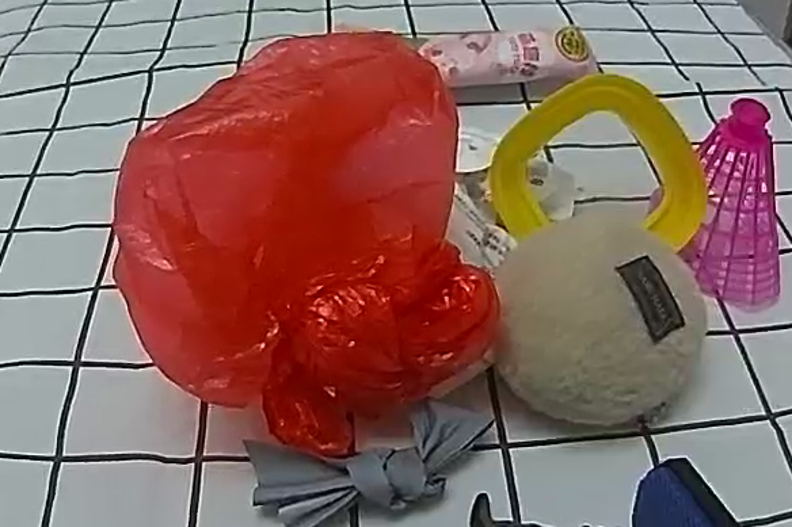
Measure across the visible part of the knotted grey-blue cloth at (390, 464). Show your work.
Actual size ≈ 6.3 cm
Endpoints: (256, 494), (472, 446)
Apparent size = sqrt((472 - 256)^2 + (494 - 446)^2) = 221 px
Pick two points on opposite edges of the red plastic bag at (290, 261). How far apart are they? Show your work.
Actual size ≈ 9.8 cm
Endpoints: (151, 355), (455, 151)
Apparent size = sqrt((455 - 151)^2 + (355 - 151)^2) = 366 px
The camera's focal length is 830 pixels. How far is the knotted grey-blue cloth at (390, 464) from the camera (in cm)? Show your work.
Depth = focal length * actual size / apparent size = 830 * 6.3 / 221 = 23.7 cm
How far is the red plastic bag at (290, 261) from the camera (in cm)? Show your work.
Depth = focal length * actual size / apparent size = 830 * 9.8 / 366 = 22.2 cm
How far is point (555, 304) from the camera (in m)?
0.224
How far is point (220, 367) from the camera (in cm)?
21.0
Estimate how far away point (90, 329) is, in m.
0.291
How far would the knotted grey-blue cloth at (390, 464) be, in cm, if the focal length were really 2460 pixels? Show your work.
Depth = focal length * actual size / apparent size = 2460 * 6.3 / 221 = 70.1 cm
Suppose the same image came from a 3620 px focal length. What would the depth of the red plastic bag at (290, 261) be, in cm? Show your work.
Depth = focal length * actual size / apparent size = 3620 * 9.8 / 366 = 96.9 cm
